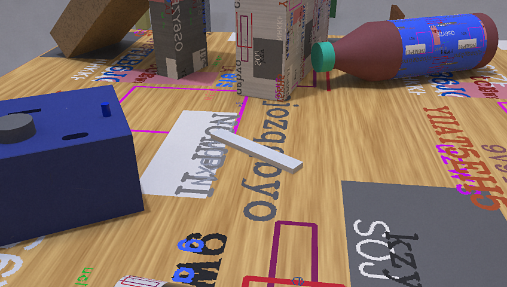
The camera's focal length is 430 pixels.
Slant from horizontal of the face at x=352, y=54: 72 deg
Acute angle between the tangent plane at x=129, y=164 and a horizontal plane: 90 deg
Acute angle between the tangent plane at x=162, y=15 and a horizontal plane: 90 deg
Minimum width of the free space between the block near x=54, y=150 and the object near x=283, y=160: 6.9 cm
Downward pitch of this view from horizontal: 29 deg
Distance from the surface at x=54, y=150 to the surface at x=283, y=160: 15.5 cm
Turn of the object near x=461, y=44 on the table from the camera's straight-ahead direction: 73 deg
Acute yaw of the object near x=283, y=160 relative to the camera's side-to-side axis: 41 deg
